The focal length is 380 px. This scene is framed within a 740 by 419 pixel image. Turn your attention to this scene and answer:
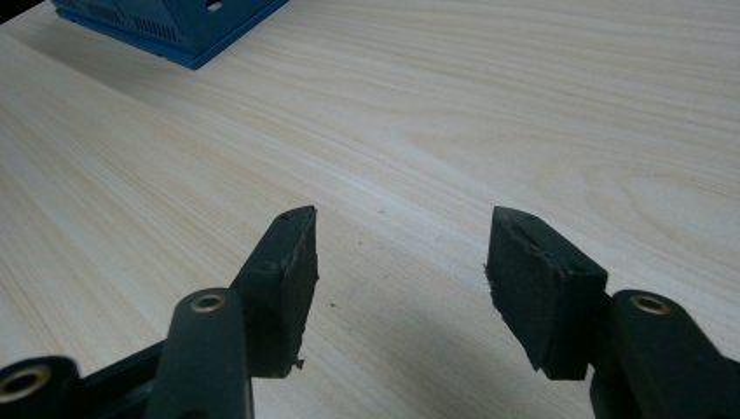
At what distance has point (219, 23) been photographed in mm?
267

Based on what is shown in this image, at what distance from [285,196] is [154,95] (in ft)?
0.490

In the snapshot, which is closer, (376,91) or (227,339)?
(227,339)

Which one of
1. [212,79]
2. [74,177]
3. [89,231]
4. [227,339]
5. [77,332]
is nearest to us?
[227,339]

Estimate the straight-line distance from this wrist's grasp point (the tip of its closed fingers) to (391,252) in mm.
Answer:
38

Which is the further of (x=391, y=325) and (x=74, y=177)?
(x=74, y=177)

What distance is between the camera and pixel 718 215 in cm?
13.2

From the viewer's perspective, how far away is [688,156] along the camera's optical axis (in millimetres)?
148

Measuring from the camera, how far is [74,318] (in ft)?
0.525

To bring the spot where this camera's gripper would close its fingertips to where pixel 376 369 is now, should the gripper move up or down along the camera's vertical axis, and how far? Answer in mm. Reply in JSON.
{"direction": "down", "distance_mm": 46}

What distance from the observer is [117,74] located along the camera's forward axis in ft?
0.929

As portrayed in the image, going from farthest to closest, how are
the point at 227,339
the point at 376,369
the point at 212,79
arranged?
the point at 212,79
the point at 376,369
the point at 227,339

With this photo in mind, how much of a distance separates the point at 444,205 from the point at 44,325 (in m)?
0.177

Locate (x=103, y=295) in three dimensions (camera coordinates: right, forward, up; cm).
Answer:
(-11.6, 16.4, -3.8)

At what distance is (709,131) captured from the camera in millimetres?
153

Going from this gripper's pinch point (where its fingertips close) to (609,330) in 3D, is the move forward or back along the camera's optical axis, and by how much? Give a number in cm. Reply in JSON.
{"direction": "back", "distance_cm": 4.8}

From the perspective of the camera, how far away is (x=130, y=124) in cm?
23.9

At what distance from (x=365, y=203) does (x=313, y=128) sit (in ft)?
0.201

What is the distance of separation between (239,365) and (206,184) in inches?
6.27

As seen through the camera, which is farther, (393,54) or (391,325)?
(393,54)

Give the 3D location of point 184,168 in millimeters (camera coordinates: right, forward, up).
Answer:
(-100, 204, 22)

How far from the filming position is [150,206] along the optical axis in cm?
19.1

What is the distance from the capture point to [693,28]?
7.50 inches

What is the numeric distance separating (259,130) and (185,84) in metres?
0.087

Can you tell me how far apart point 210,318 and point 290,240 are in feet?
0.076

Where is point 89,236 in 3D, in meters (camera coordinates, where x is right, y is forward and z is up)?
(-0.139, 0.187, -0.014)

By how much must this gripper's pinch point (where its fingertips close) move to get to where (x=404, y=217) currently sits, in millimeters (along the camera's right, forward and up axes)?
(6, 45, 3)
